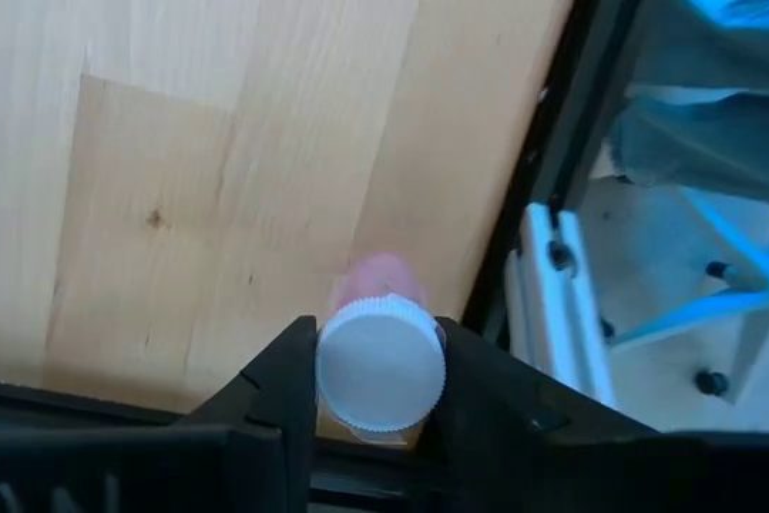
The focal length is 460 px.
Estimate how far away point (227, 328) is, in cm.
16.5
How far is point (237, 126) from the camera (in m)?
0.148
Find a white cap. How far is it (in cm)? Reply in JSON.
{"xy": [379, 358], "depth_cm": 9.0}
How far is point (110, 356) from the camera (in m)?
0.163
